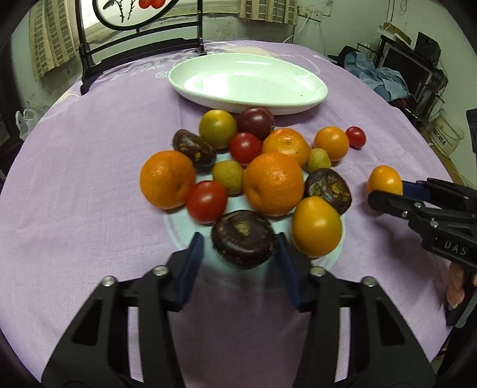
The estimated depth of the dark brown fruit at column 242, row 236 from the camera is 4 inches.
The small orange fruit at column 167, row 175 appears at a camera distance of 5 inches.
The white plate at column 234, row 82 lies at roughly 11 inches from the camera.
